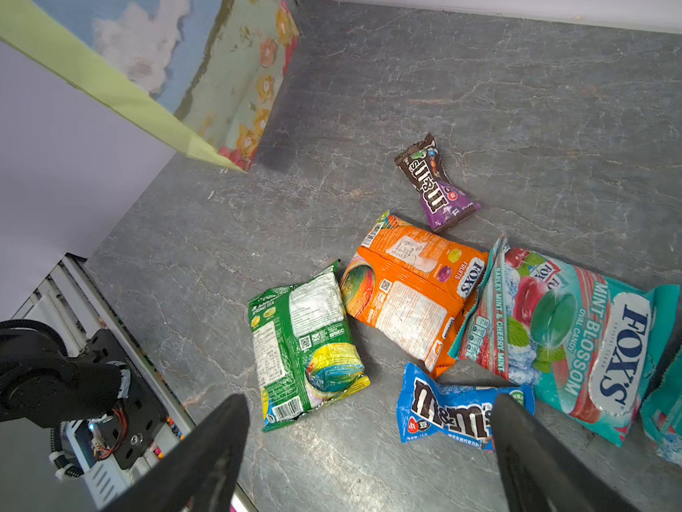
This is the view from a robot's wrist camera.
From where the picture was taken, pixel (x=484, y=423) is about 23.8cm away.
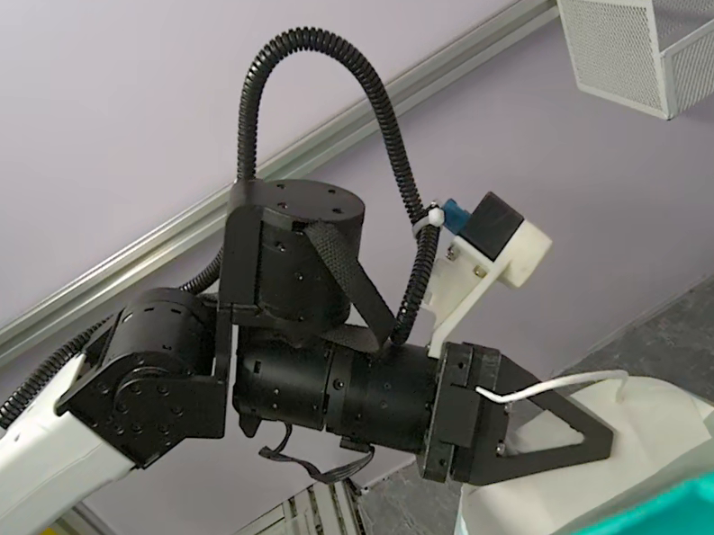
From where the picture was taken, pixel (x=613, y=114) is about 69.8cm away.
